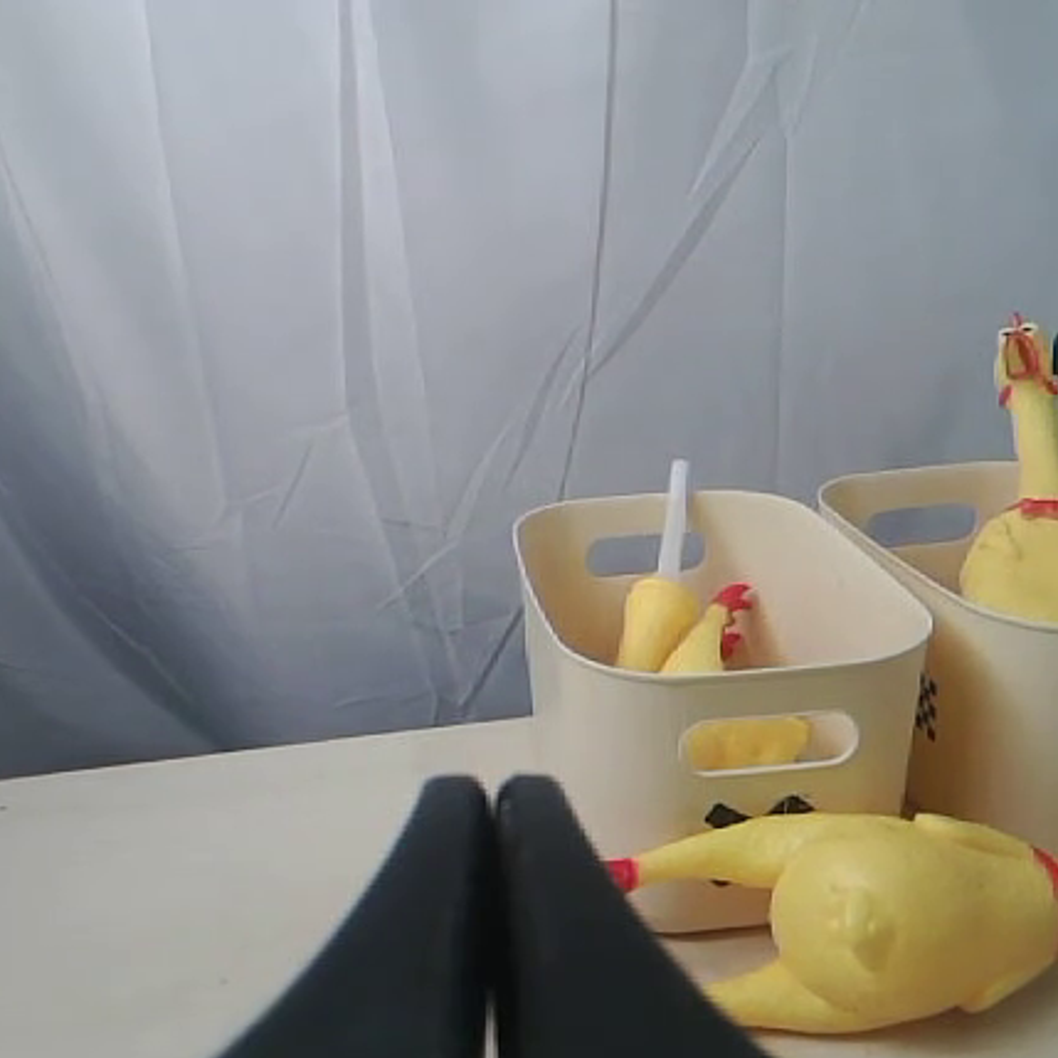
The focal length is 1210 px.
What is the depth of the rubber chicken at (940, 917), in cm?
48.4
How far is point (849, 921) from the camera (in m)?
0.483
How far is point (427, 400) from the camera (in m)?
0.853
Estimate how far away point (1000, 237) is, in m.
0.876
